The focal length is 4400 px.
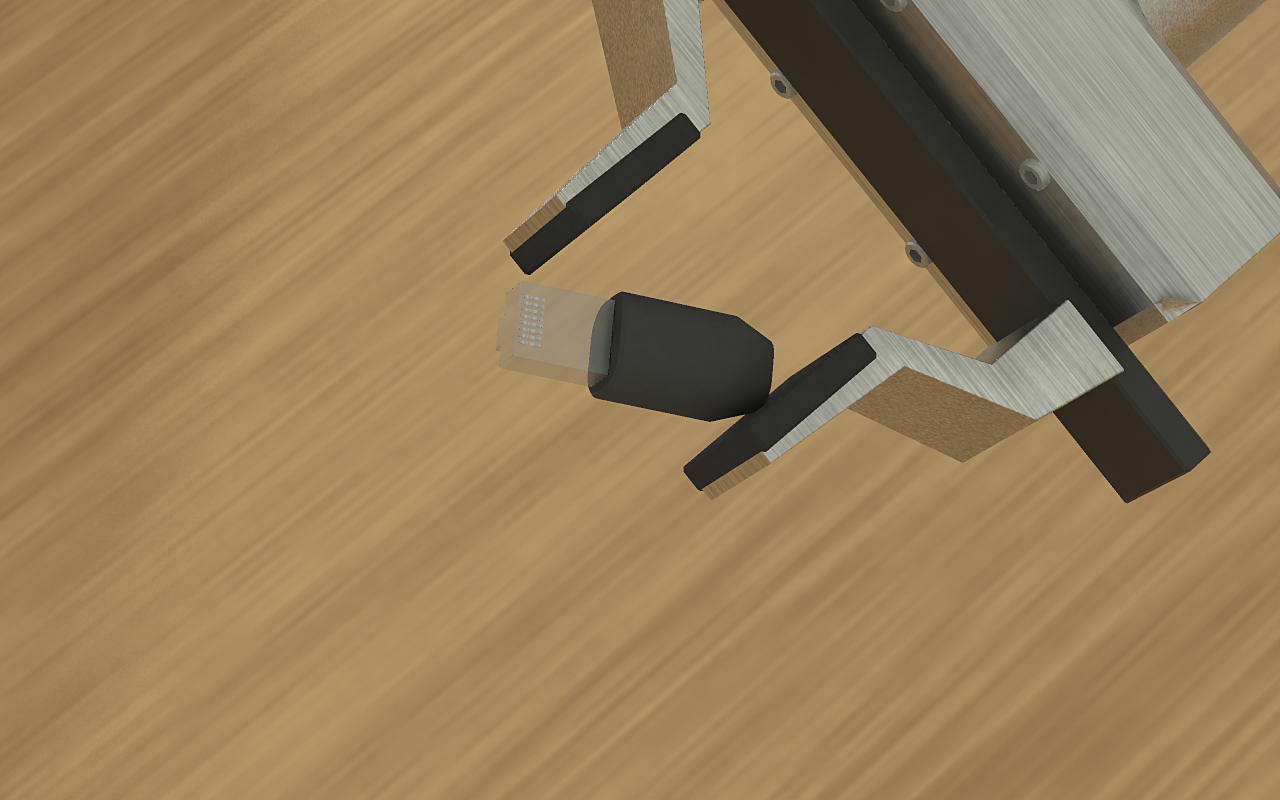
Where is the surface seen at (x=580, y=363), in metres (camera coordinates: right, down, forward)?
(-0.009, -0.005, 0.638)

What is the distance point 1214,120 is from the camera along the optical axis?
0.66 m

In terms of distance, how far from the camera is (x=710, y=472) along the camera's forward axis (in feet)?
2.14

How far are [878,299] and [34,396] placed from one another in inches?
5.96

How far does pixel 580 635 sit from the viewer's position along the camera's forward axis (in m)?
0.74

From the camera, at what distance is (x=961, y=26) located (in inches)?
25.67

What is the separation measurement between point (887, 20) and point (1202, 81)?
17.9 centimetres

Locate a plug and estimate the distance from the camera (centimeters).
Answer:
[637, 350], 63.8 centimeters

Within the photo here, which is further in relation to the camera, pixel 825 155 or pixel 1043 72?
pixel 825 155

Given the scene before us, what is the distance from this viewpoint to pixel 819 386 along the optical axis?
64.1cm

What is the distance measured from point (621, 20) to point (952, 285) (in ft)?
0.22

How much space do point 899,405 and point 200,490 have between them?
15.3cm

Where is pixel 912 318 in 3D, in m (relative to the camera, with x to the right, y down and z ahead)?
(0.049, -0.015, 0.786)

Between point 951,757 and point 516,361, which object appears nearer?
point 516,361

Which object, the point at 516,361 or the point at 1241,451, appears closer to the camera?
the point at 516,361

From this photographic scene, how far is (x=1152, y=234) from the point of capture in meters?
0.65

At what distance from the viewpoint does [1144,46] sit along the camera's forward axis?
2.169 feet

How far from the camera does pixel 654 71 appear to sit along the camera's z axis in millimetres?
655
